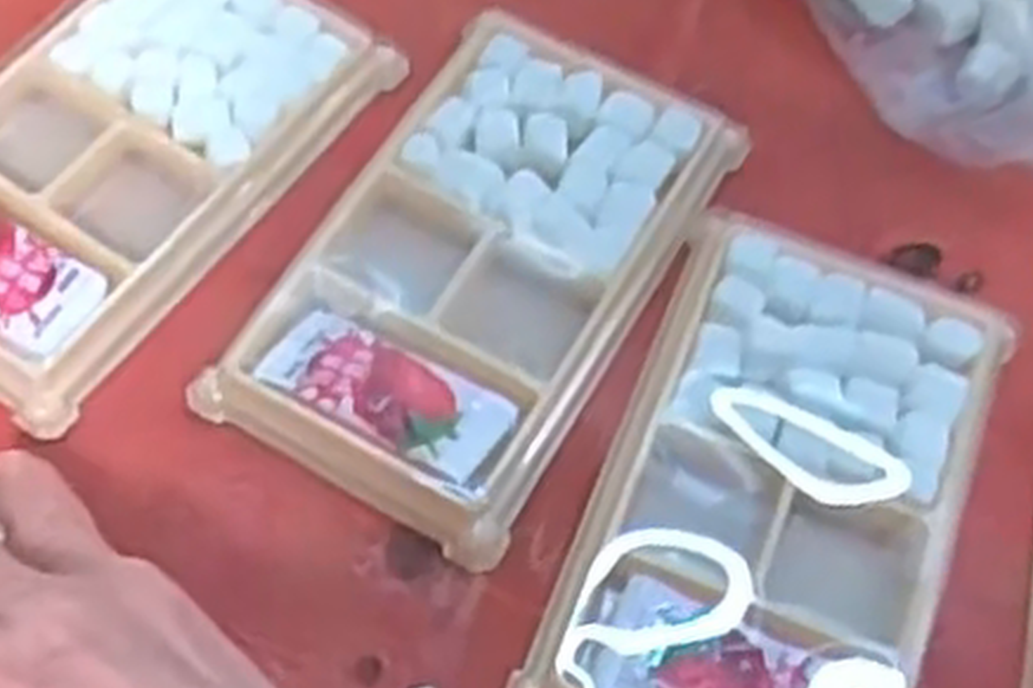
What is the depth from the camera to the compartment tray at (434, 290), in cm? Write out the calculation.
Opposite edges: (607, 60), (345, 492)
Actual size parallel to the image plane ≈ 12.2 cm
Apparent size = √((607 − 345)² + (492 − 60)²) = 505 px
Focal length ≈ 1510 px
Distance from the camera = focal length × actual size / apparent size = 1510 × 12.2 / 505 = 36.5 cm
